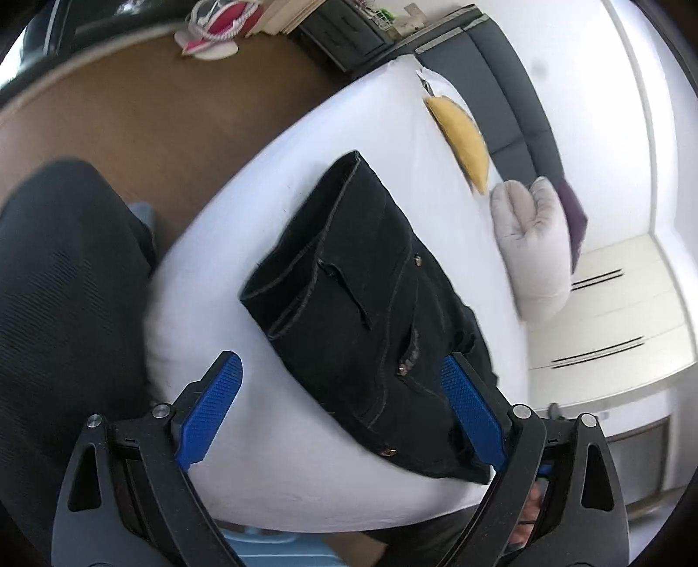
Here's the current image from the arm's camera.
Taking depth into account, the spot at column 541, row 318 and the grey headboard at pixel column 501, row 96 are 1.659 meters apart.
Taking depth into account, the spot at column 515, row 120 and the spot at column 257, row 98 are 1.926 meters apart.
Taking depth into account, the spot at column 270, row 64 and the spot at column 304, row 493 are 1.751 meters apart.
